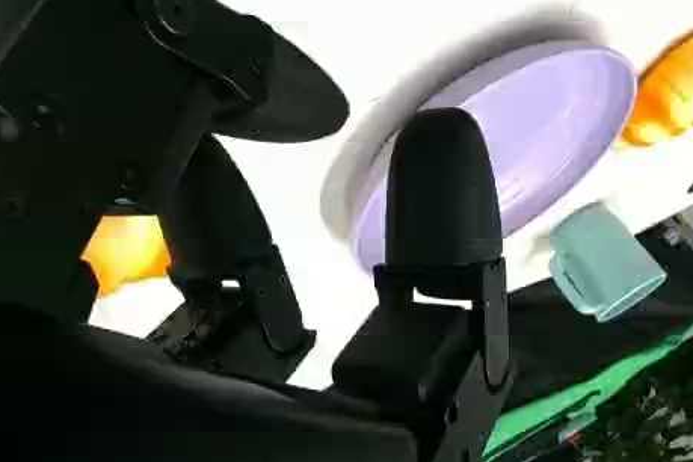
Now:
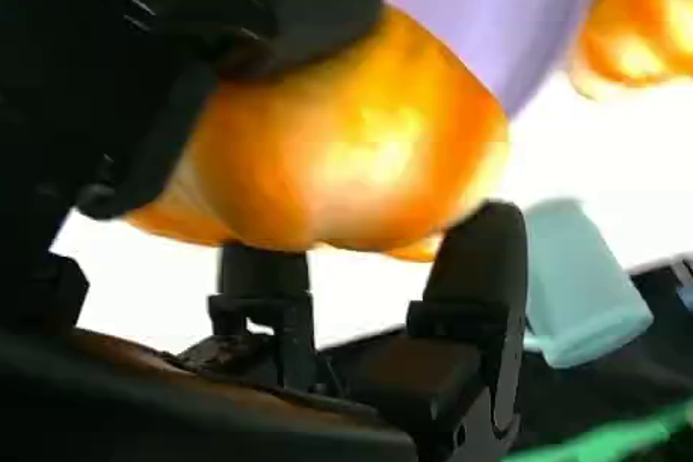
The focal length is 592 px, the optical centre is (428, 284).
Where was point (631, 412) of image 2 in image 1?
[643, 343]
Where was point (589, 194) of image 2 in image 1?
[609, 194]
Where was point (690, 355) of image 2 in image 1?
[682, 287]
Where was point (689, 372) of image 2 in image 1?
[683, 301]
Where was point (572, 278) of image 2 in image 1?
[610, 261]
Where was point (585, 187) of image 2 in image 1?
[607, 192]
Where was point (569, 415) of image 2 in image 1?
[594, 355]
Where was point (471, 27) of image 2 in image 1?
[555, 135]
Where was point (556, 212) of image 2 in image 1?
[589, 214]
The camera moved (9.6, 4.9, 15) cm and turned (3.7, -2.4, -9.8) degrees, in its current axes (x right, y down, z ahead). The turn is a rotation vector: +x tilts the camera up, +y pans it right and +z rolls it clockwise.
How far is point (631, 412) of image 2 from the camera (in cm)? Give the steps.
Same point in image 1: (643, 343)
Lens distortion: small
With the camera's turn undone = (643, 343) rotated by (-3.7, 2.4, 9.8) degrees = (657, 422)
Shift in x = 657 - 631 = 26 px
Pixels from centre = 657 - 428 = 229 px
Depth = (focal length * move right - pixels from centre * move ahead) / shift = (592 * 9.6 - 229 * 15) / 26 = (5683.2 - 3435) / 26 = 2248.2 / 26 = 86.5 cm
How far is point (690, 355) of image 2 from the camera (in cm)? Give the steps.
Same point in image 1: (682, 287)
Lens distortion: small
With the camera's turn undone = (682, 287) rotated by (-3.7, 2.4, 9.8) degrees = (705, 372)
Shift in y = 372 - 355 = 17 px
Pixels from centre = 372 - 284 = 88 px
Depth = (focal length * move down - pixels from centre * move ahead) / shift = (592 * 4.9 - 88 * 15) / 17 = (2900.8 - 1320) / 17 = 1580.8 / 17 = 93.0 cm
